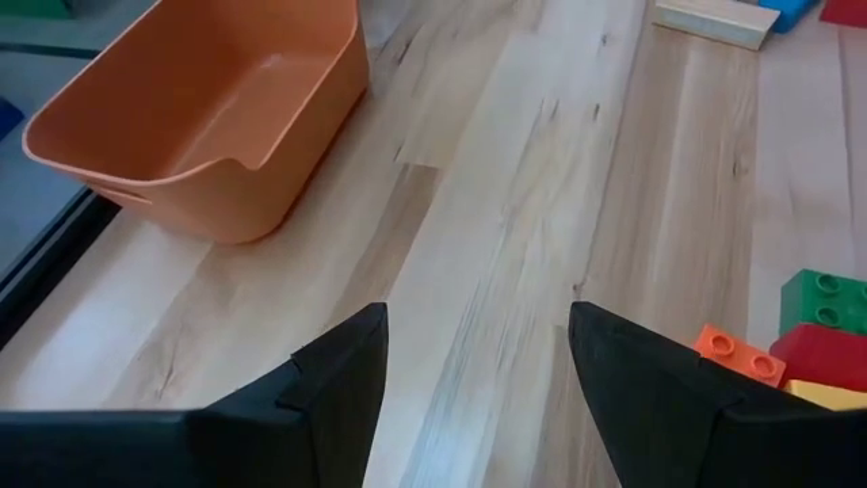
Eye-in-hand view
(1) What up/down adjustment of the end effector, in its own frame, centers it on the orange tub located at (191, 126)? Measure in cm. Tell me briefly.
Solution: 2.8 cm up in the wrist view.
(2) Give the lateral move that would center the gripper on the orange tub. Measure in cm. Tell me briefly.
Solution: Looks like 20.3 cm to the left.
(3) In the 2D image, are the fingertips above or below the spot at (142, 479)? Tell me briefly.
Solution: In the 2D image, the fingertips are above the spot at (142, 479).
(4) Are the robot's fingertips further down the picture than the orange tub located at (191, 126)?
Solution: Yes.
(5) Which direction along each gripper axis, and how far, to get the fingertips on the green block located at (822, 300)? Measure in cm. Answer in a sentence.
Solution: The gripper should go 15.6 cm to the right, 3.0 cm down and 7.2 cm forward.
